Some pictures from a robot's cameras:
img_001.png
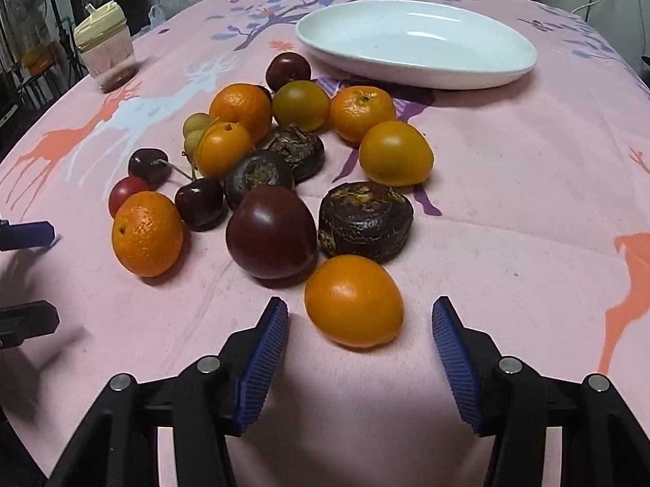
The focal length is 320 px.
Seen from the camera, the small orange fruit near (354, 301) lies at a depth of 10.9 centimetres.
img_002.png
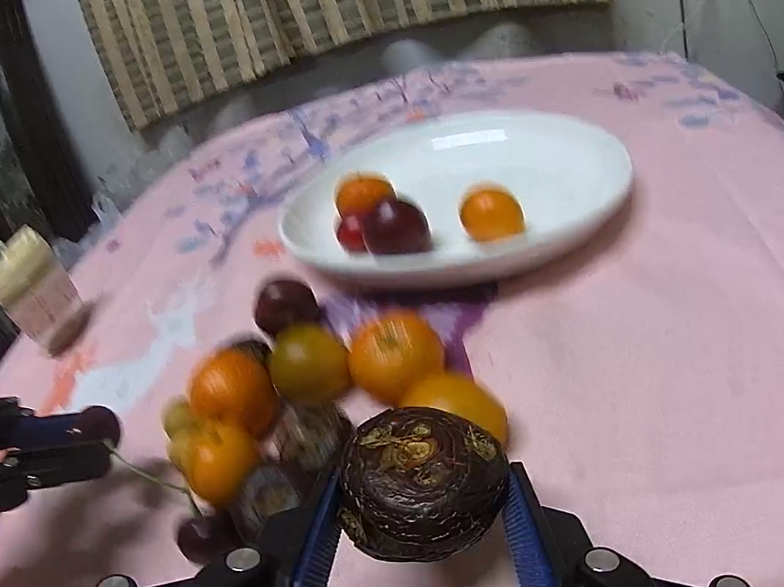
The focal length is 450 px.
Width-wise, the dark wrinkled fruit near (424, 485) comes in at 4.2 centimetres.
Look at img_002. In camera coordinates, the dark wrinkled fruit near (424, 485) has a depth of 10.2 centimetres.
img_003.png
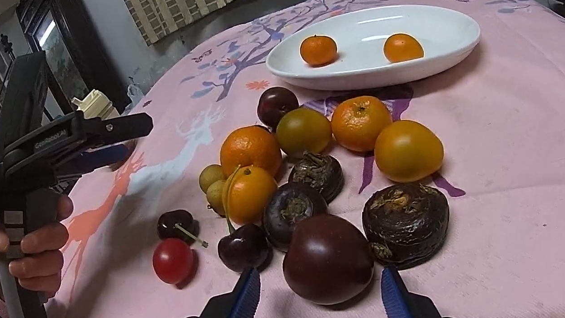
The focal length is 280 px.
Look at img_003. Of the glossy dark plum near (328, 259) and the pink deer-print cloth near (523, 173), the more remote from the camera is the pink deer-print cloth.
